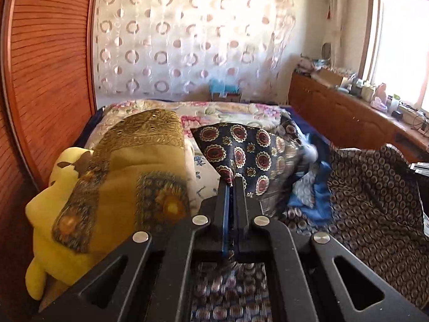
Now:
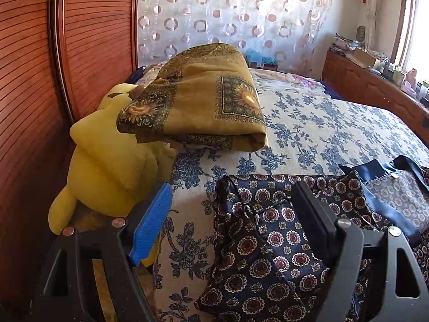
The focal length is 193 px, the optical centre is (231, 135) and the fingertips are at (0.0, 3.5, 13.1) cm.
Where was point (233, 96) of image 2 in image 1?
[153, 210]
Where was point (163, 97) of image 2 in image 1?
[88, 207]
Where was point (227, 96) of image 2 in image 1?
[146, 210]
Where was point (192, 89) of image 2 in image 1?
[113, 198]
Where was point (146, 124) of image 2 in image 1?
[74, 246]
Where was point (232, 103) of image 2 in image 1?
[151, 221]
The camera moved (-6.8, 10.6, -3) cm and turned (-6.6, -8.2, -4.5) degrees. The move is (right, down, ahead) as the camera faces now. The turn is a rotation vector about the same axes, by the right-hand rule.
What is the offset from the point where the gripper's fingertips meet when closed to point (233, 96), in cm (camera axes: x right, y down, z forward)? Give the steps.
Match in image 1: (153, 210)
Lens distortion: too large to triangulate
Estimated depth: about 24.6 cm
Right of the camera = (x - centre x) * depth / focal length = (233 - 231) * 24.6 / 193 = 0.3 cm
Down from the camera = (y - centre y) * depth / focal length = (96 - 135) * 24.6 / 193 = -5.0 cm
From the fingertips = (right, down, depth) - fingertips = (0.3, -5.0, 24.6) - (0.0, 3.5, 13.1) = (0.3, -8.5, 11.5) cm
Would closing now pinch that exact spot? no
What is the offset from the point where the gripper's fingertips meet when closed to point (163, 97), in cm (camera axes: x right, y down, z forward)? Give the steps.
Match in image 1: (88, 207)
Lens distortion: too large to triangulate
Estimated depth: about 24.6 cm
Right of the camera: about -9.1 cm
Down from the camera: about -5.1 cm
From the fingertips = (right, down, depth) - fingertips = (-9.1, -5.1, 24.6) - (0.0, 3.5, 13.1) = (-9.1, -8.6, 11.5) cm
Would closing now pinch that exact spot? no
